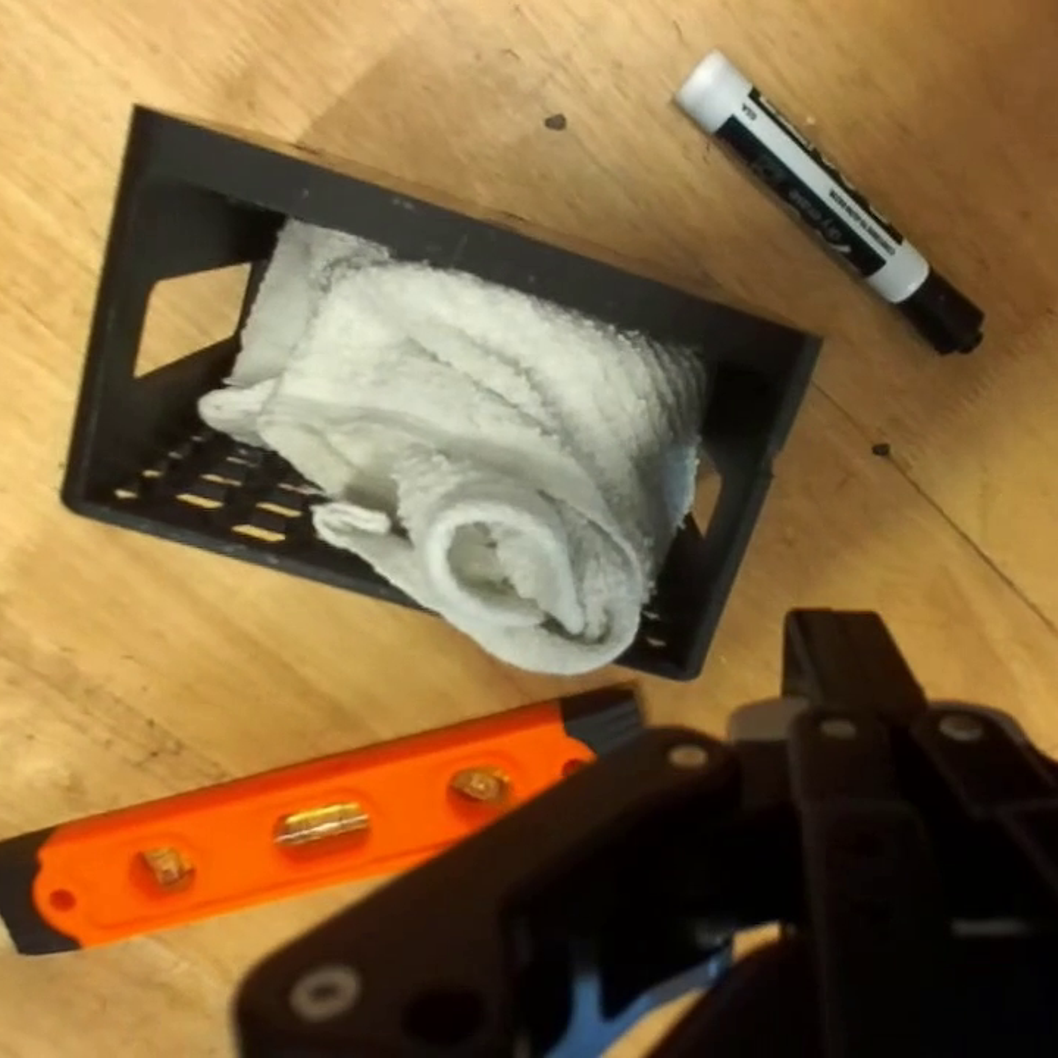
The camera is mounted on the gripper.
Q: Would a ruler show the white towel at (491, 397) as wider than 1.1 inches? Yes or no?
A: yes
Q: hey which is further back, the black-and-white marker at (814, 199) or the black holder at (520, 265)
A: black-and-white marker
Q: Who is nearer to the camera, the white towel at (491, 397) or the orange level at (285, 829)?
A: white towel
